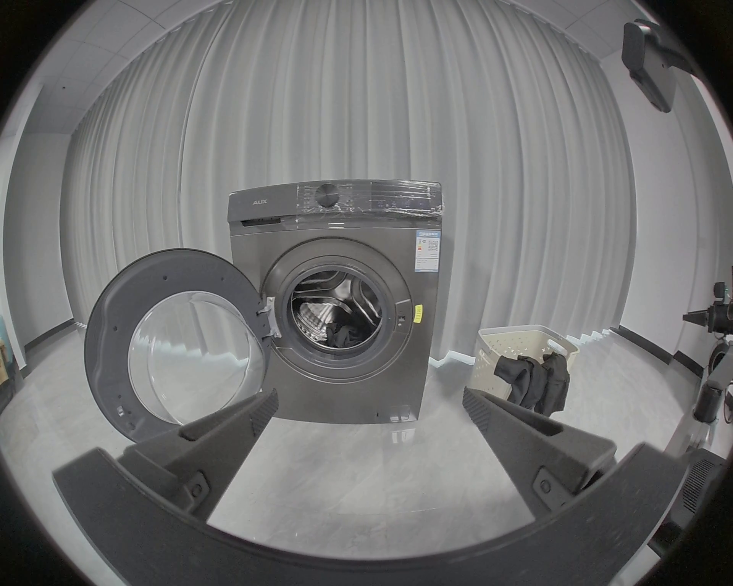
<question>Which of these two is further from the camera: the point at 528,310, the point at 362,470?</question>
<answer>The point at 528,310.</answer>
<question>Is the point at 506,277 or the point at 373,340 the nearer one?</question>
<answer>The point at 373,340.</answer>
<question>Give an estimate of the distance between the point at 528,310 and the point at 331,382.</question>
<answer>1198 mm.</answer>
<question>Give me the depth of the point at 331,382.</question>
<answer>629 mm.</answer>
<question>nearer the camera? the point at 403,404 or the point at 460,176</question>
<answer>The point at 403,404.</answer>
